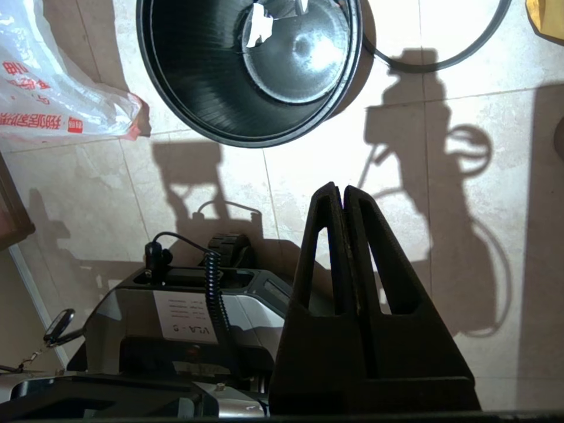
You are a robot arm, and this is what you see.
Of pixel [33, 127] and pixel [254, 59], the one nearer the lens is pixel [254, 59].
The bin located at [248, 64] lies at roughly 68.1cm from the camera.
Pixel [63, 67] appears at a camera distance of 61.1cm.
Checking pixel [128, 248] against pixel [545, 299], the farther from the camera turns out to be pixel [128, 248].
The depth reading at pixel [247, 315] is 58.9cm.
